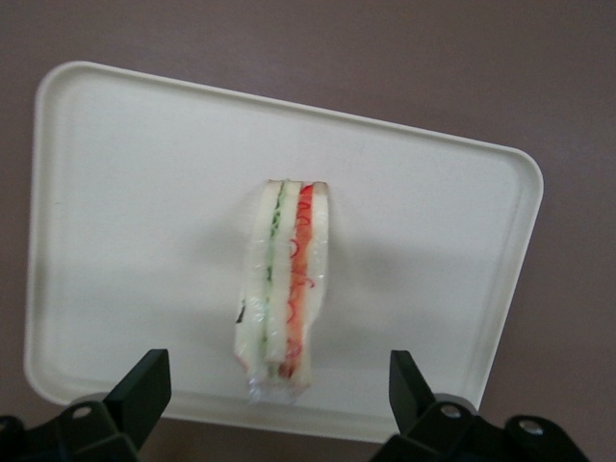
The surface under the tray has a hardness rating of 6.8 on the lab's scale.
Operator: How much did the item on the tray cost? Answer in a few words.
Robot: Can't tell from the photo.
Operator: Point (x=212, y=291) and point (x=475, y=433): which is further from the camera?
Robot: point (x=212, y=291)
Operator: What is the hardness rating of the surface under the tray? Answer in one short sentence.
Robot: The surface under the tray has a hardness rating of 6.8 on the lab's scale.
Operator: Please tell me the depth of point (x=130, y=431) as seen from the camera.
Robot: 11.6 centimetres
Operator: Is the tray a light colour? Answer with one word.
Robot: Yes
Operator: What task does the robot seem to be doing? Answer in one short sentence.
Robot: The gripper seems to be getting ready to pick up the wrapped sandwich from the tray.
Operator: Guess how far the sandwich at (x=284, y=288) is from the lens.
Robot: 22.9 centimetres
